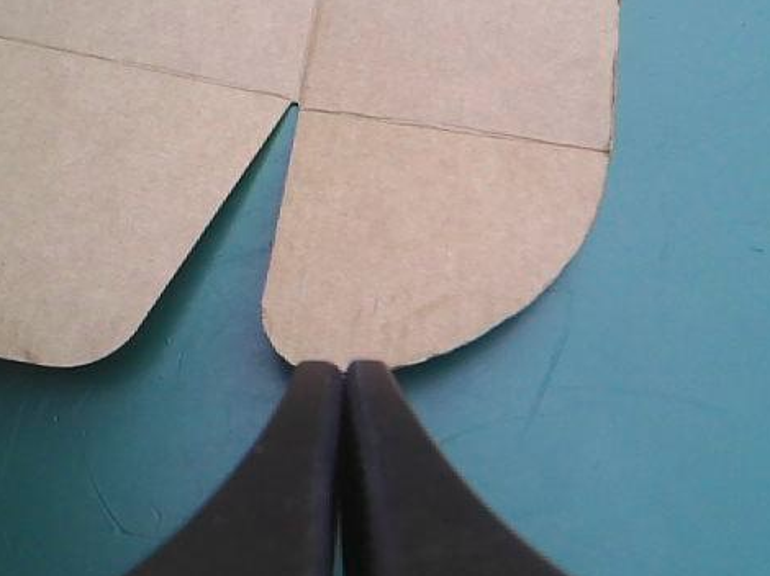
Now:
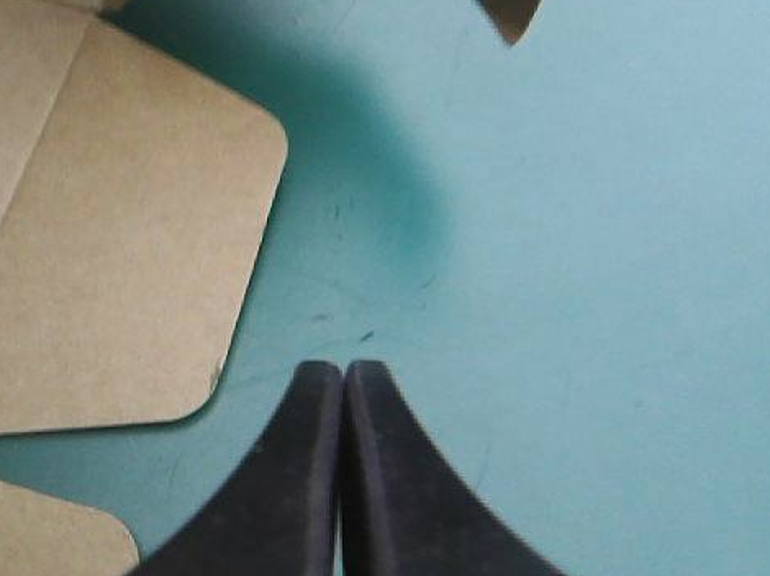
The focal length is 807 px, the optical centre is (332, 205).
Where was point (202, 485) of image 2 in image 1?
[209, 384]
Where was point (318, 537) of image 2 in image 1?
on the gripper
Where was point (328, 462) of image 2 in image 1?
on the gripper
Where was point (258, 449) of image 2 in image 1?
on the gripper
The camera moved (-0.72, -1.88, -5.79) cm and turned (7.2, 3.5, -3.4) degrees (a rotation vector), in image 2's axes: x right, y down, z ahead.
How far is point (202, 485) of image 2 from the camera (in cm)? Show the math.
Same point in image 1: (209, 384)
Lens distortion: small
Corrected for the turn = (209, 384) rotated by (-7.2, -3.5, 3.4) degrees = (138, 487)
Shift in x = 138 - 202 = -64 px
Pixels from centre = 138 - 332 = -194 px
Depth = (focal length · move right - pixels from centre · move ahead) / shift = (807 · (-0.72) - (-194) · (-5.79)) / (-64) = (-581.04 - 1123.26) / (-64) = -1704.3 / (-64) = 26.6 cm
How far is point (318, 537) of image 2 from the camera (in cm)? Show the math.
Same point in image 1: it moves with the camera, so can't triangulate
Depth by eye ≈ 7.4 cm
